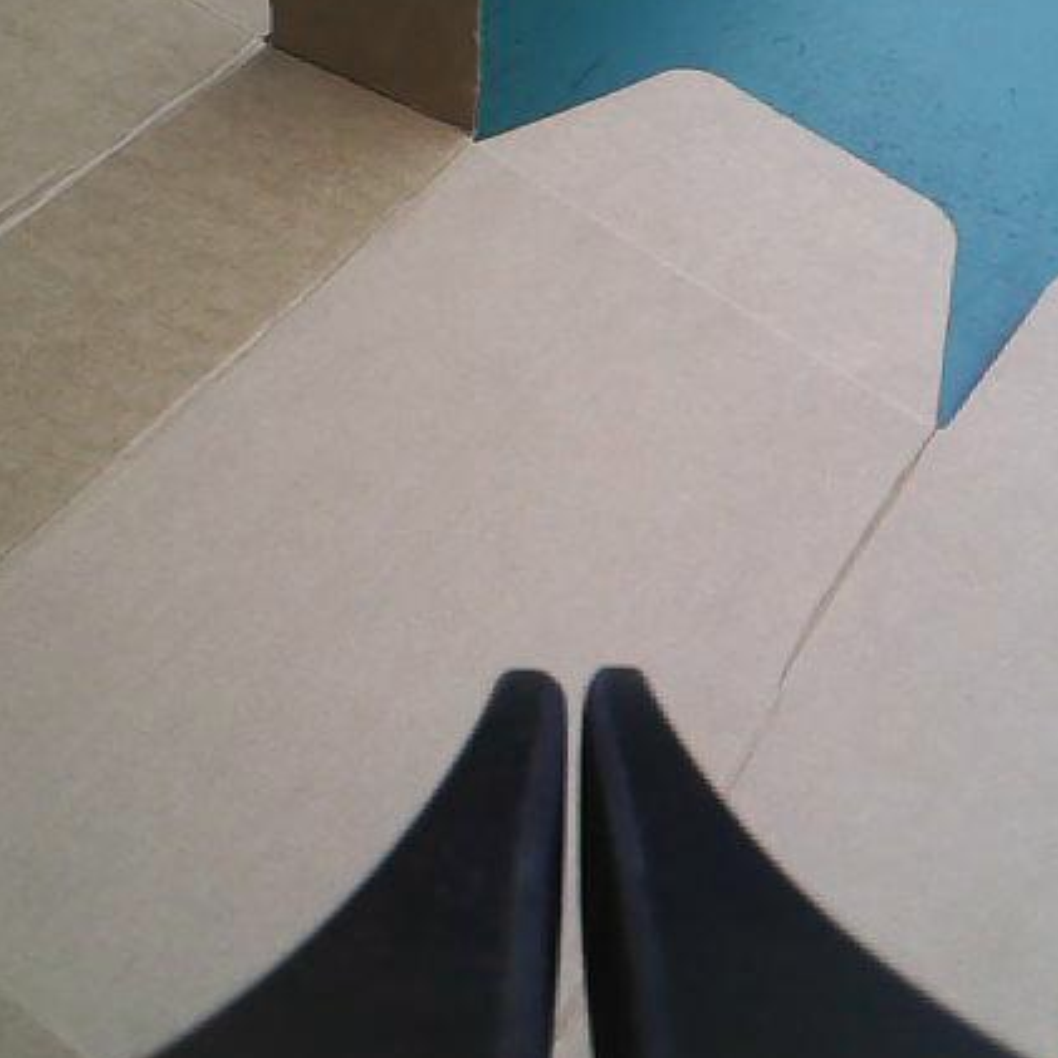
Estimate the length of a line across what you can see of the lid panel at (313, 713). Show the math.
Real size ~ 27.9 cm
Opposite edges: (8, 986), (756, 321)
Apparent size = sqrt((756 - 8)**2 + (986 - 321)**2) = 1001 px
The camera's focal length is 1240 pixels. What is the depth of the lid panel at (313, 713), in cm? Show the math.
Distance from the camera = focal length * real size / apparent size = 1240 * 27.9 / 1001 = 34.6 cm
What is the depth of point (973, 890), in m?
0.315
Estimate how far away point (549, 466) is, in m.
0.368
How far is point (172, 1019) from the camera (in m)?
0.275
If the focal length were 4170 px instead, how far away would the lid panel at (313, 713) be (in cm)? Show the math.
Distance from the camera = focal length * real size / apparent size = 4170 * 27.9 / 1001 = 116.2 cm
